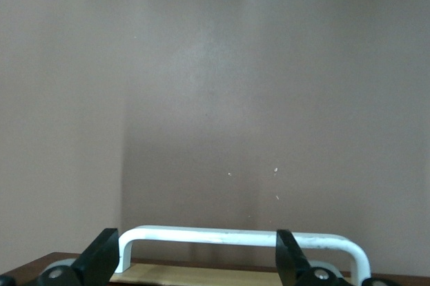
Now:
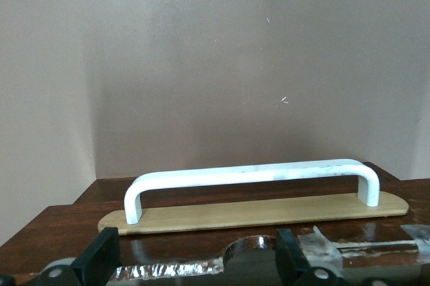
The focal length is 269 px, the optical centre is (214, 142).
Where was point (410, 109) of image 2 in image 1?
out of view
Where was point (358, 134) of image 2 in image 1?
out of view
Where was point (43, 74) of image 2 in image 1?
[79, 222]
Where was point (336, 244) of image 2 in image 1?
out of view
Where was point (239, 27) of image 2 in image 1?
[249, 202]
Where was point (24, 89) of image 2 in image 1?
[61, 232]
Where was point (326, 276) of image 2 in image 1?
on the gripper
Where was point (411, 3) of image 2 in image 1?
[417, 195]
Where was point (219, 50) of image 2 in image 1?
[231, 219]
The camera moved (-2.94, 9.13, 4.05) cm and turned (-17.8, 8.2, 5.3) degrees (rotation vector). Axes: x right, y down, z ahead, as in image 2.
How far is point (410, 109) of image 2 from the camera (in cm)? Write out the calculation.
Same point in image 1: out of view, so can't triangulate
Estimated depth ≈ 31.8 cm
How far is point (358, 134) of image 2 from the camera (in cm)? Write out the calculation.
Same point in image 1: out of view, so can't triangulate
Estimated depth ≈ 32.6 cm
